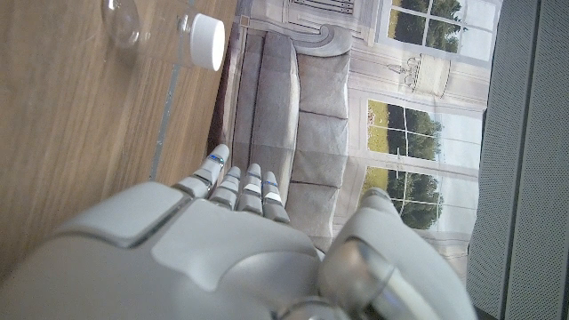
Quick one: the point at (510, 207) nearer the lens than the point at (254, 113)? no
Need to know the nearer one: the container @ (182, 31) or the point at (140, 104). container @ (182, 31)
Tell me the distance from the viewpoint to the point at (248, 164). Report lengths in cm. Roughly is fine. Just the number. 53
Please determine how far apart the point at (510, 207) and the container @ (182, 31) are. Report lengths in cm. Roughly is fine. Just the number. 162
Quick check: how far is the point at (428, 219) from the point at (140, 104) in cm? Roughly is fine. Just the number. 73
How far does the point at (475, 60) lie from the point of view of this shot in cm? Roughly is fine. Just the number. 64
